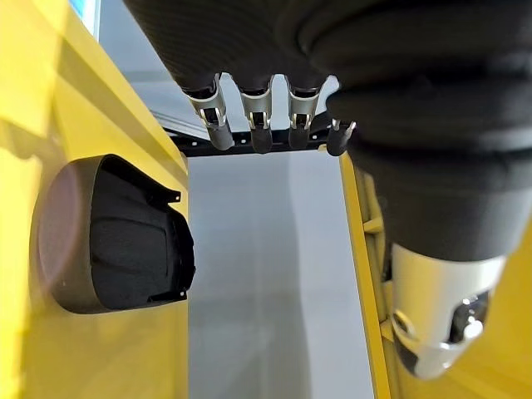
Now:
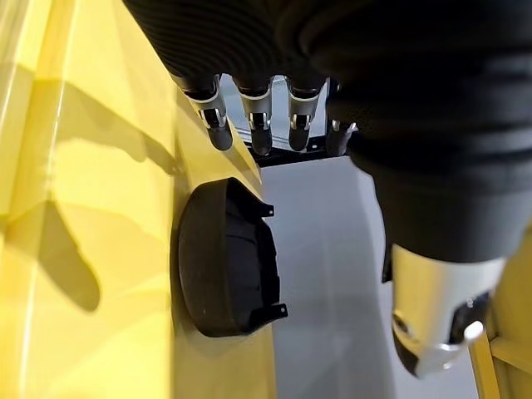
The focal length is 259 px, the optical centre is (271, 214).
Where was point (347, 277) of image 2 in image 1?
[274, 273]
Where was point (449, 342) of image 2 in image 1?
on the gripper
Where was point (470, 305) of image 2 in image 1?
on the gripper
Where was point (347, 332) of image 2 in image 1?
[272, 326]
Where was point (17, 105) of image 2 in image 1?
out of view
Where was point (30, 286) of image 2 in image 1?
out of view
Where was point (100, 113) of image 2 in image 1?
out of view
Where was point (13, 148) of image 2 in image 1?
out of view
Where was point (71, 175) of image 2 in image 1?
out of view
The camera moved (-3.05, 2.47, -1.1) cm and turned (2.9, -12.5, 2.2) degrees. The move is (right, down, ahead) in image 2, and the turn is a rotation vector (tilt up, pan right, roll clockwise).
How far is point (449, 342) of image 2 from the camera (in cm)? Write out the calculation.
In image 1: it moves with the camera, so can't triangulate
Depth: about 6.9 cm
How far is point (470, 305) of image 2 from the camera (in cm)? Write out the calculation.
In image 1: it moves with the camera, so can't triangulate
Depth: about 6.2 cm
